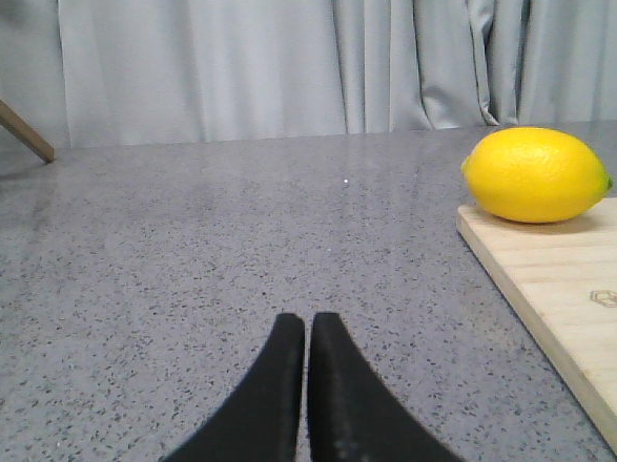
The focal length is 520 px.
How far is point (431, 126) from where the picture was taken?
2.327 ft

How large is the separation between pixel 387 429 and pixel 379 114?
0.655 meters

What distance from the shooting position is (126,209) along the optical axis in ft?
1.578

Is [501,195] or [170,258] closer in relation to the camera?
[501,195]

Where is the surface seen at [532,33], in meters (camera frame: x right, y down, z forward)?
(0.285, -0.252, 0.652)

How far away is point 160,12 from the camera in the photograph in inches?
25.00

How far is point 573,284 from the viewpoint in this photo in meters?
0.286

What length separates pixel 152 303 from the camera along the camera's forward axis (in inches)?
12.82

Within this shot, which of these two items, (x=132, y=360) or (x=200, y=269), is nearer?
(x=132, y=360)

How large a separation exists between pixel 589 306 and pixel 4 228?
447 mm

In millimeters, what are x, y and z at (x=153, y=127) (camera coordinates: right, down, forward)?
(-209, -140, 697)

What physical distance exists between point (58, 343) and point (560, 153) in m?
0.316

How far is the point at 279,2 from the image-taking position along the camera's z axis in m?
0.640

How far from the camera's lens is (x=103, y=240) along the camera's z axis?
41.6 cm

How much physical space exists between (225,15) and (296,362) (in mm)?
640

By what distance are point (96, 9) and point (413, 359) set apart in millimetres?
590

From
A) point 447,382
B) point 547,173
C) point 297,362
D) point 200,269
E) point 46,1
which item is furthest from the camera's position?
point 46,1

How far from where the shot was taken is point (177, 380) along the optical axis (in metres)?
0.259

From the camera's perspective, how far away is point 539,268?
303 mm

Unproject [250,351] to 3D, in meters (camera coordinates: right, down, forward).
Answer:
(-0.030, 0.063, 0.277)

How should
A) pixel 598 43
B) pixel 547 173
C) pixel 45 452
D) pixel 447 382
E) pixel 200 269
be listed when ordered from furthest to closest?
pixel 598 43, pixel 200 269, pixel 547 173, pixel 447 382, pixel 45 452

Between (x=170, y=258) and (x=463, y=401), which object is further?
(x=170, y=258)

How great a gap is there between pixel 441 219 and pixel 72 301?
0.277 m
